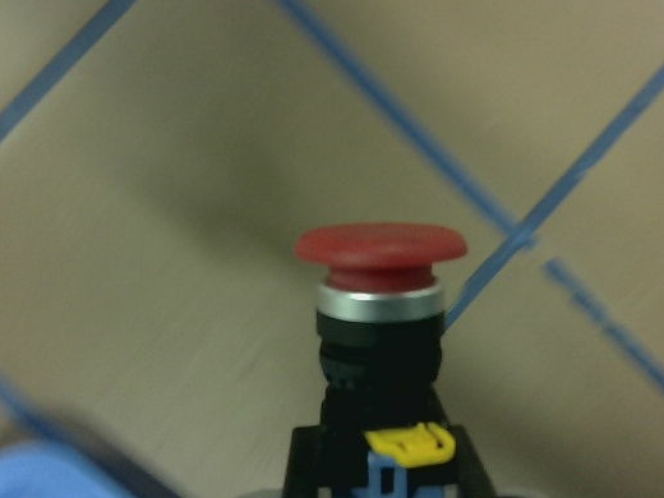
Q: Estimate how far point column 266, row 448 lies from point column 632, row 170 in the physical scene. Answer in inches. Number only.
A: 10.1
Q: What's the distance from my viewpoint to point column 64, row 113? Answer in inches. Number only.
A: 12.1
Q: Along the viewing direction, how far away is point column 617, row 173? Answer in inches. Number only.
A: 13.2
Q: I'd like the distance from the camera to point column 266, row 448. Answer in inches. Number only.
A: 12.6
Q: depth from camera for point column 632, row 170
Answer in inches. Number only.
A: 13.3
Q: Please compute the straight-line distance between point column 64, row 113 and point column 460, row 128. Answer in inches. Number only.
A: 8.3
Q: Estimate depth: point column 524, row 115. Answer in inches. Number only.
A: 13.0
